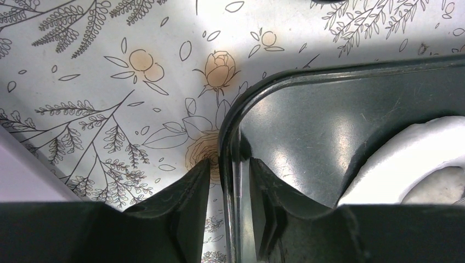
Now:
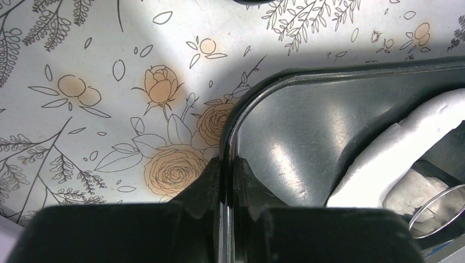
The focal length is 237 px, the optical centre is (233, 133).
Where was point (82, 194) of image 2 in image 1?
[126, 167]
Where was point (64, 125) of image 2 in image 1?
[126, 97]
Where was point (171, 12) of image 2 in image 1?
[243, 2]
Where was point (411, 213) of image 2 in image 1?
hidden
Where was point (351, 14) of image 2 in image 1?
[403, 24]
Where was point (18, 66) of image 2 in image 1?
[100, 36]
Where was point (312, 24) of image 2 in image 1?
[366, 30]
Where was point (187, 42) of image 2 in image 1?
[251, 32]
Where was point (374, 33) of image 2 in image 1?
[422, 45]
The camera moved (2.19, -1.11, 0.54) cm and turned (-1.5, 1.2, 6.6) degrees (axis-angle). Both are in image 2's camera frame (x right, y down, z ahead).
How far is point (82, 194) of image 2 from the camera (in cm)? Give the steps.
Match in image 1: (126, 167)
Lens distortion: small
Corrected for the turn = (126, 167) rotated by (1.5, -1.2, -6.6) degrees = (125, 173)
Parallax in x = 125 - 82 = 43 px
Pixels from centre = 125 - 233 = -108 px
Depth = (focal length · move right - pixels from centre · move ahead) / parallax = (237 · 2.19 - (-108) · 0.54) / 43 = (519.03 - (-58.32)) / 43 = 577.35 / 43 = 13.4 cm
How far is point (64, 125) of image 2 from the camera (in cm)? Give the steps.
Match in image 1: (126, 97)
Lens distortion: small
Corrected for the turn = (126, 97) rotated by (1.5, -1.2, -6.6) degrees = (116, 103)
Parallax in x = 116 - 64 = 52 px
Pixels from centre = 116 - 233 = -117 px
Depth = (focal length · move right - pixels from centre · move ahead) / parallax = (237 · 2.19 - (-117) · 0.54) / 52 = (519.03 - (-63.18)) / 52 = 582.21 / 52 = 11.2 cm
